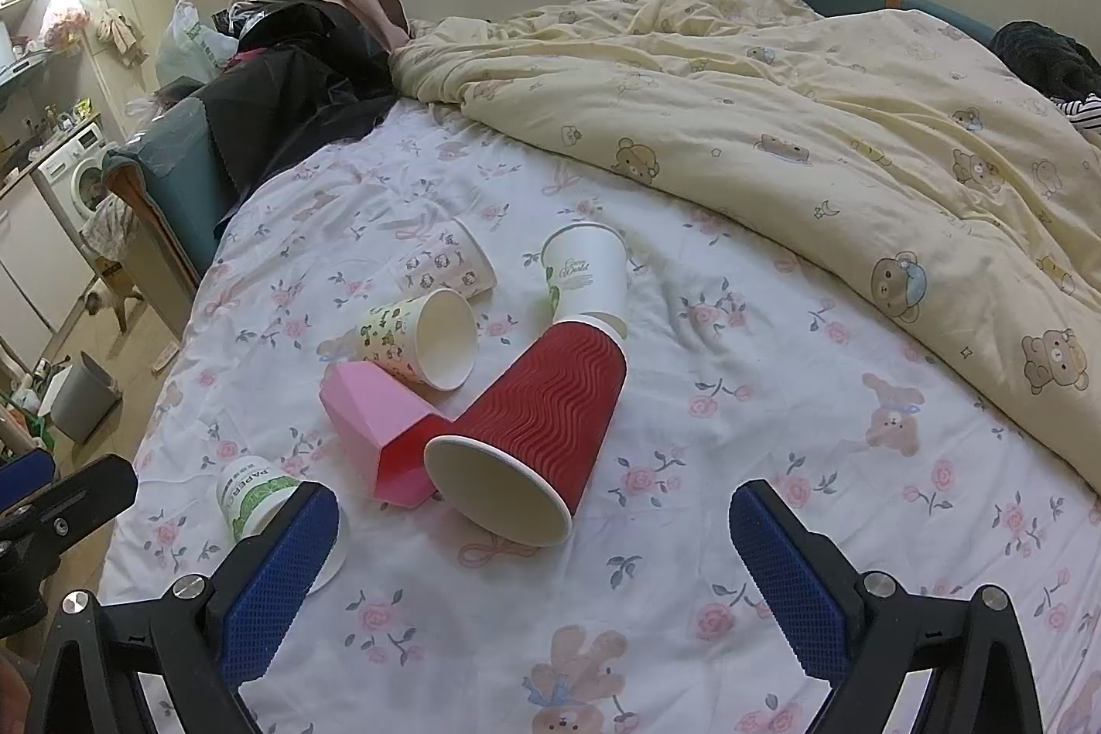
The red cup at (515, 462) has a depth from the camera of 206 millimeters.
The true length of the red cup at (515, 462), not its pixel size, is 132 millimeters.
The white cup at (584, 259) and the red cup at (515, 462) are 181 millimeters apart.
Seen from the camera, the white cup at (584, 259) lies at a depth of 339 millimeters.
